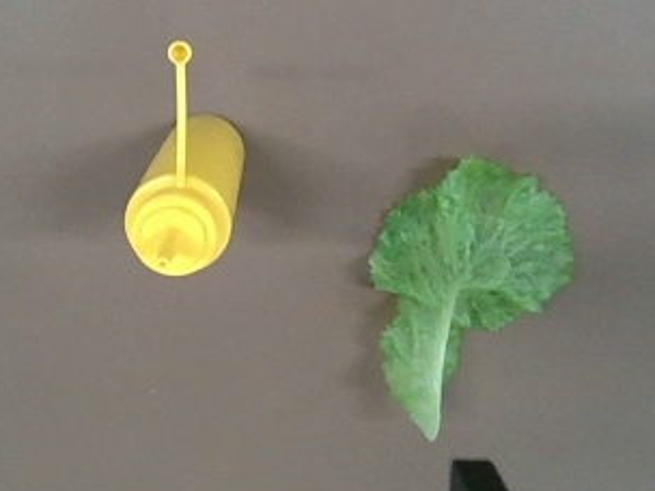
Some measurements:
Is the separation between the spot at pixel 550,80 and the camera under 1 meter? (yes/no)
Yes
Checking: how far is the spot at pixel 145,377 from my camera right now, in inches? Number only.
21.7
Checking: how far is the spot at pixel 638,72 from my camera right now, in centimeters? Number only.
49.9
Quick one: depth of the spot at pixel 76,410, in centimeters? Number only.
55.6
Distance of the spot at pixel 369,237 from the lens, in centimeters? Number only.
52.6
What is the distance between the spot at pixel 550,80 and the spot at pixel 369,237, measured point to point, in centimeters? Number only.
14.4
